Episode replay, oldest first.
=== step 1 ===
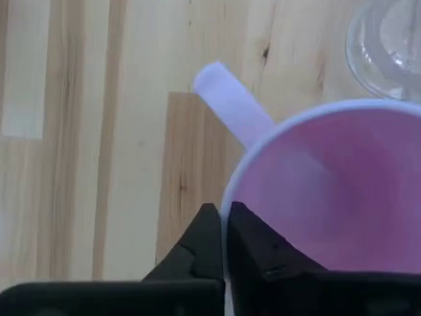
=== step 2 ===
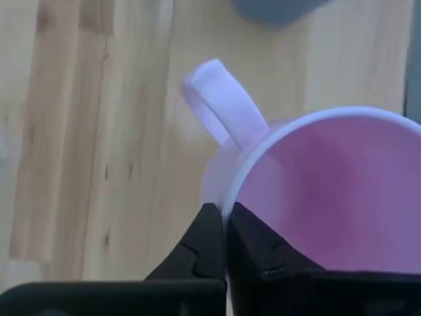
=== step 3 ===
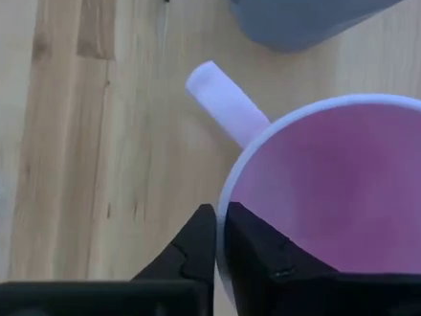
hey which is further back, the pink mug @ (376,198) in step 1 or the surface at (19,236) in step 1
The surface at (19,236) in step 1.

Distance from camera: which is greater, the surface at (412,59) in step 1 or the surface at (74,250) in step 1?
The surface at (74,250) in step 1.

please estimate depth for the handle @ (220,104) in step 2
12.4 cm.

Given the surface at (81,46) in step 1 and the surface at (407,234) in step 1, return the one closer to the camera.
The surface at (407,234) in step 1.

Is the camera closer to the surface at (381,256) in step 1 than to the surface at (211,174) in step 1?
Yes.

